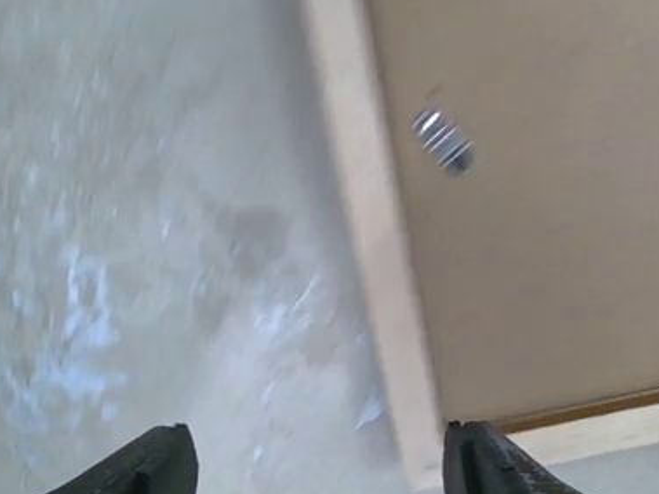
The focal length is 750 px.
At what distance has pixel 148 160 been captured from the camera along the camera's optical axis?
235 mm

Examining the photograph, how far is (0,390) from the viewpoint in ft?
0.83

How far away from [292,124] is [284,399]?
0.09 meters

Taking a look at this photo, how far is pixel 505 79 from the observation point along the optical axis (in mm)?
226

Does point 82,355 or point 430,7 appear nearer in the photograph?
point 430,7

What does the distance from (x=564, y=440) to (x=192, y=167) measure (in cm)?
15.2

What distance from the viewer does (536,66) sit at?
224 millimetres

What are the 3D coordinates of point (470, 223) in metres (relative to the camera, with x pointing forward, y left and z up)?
(0.238, -0.045, 0.007)

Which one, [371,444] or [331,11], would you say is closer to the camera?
[331,11]

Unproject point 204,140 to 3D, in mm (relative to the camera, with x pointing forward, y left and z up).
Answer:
(234, 38, 32)

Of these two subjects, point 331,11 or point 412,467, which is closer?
point 331,11

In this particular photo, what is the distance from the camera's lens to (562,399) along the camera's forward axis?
0.25m

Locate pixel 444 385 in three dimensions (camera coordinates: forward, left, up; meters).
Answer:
(0.252, -0.039, -0.048)

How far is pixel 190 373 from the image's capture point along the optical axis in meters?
0.25

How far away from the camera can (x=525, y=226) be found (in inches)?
9.38

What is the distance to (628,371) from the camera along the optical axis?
250mm

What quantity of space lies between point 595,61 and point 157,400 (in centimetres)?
17.7

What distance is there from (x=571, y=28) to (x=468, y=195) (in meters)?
0.06

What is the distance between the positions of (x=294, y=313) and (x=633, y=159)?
0.387 feet

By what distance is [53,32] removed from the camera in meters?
0.23

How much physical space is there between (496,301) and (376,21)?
0.313ft
